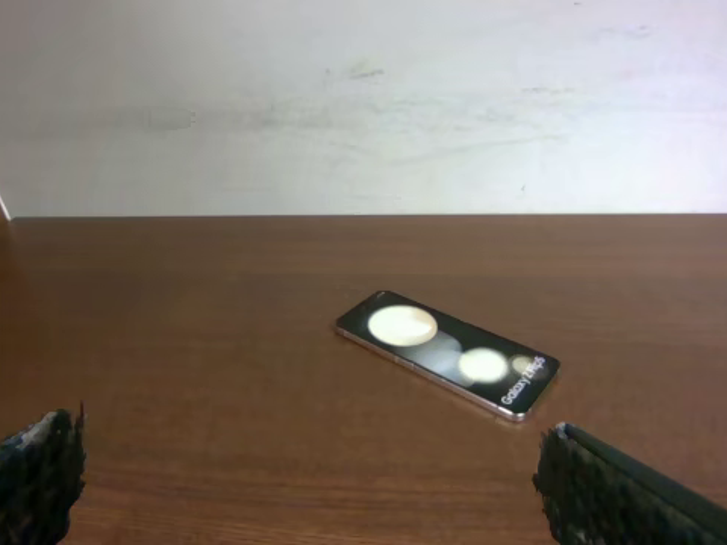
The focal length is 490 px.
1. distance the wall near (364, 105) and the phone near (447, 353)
31.9 centimeters.
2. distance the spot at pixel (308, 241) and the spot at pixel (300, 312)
14.9 centimeters.
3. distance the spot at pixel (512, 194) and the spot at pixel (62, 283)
52.4 centimeters.
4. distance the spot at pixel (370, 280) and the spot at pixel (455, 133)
21.1 centimeters.
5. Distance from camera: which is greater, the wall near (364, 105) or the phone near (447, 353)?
The wall.
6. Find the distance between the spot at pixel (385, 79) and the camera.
55.0 centimeters.
